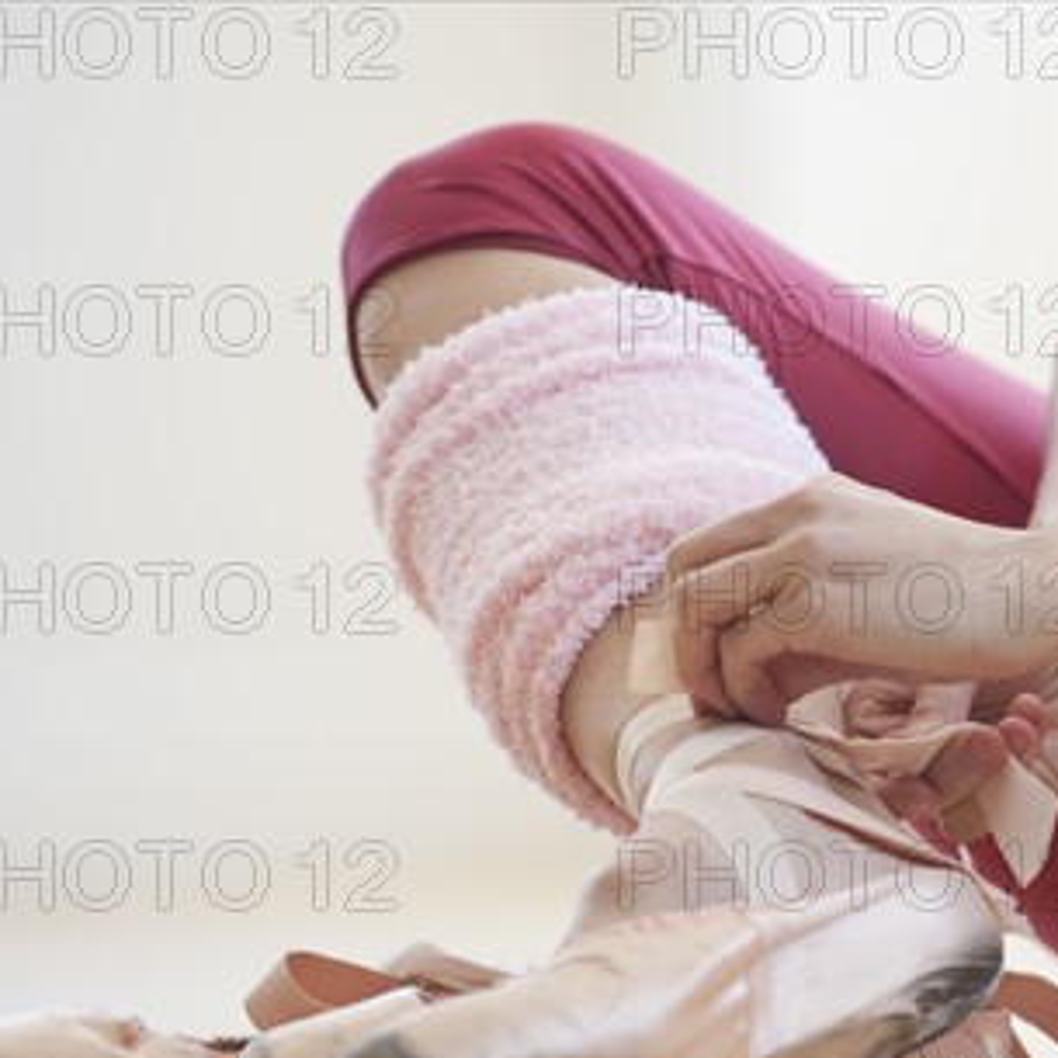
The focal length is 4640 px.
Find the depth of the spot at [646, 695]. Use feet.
5.1 ft or so.

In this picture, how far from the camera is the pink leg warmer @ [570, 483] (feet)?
The pink leg warmer @ [570, 483] sits about 5.2 ft away.

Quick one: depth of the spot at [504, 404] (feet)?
The spot at [504, 404] sits about 5.3 ft away.

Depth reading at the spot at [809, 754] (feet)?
Maybe 5.1 ft.

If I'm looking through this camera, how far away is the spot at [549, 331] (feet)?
Estimated at 5.4 ft.

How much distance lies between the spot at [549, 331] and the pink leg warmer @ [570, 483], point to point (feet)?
Around 0.2 ft, point to point.

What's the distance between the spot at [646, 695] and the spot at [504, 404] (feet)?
Approximately 0.4 ft.

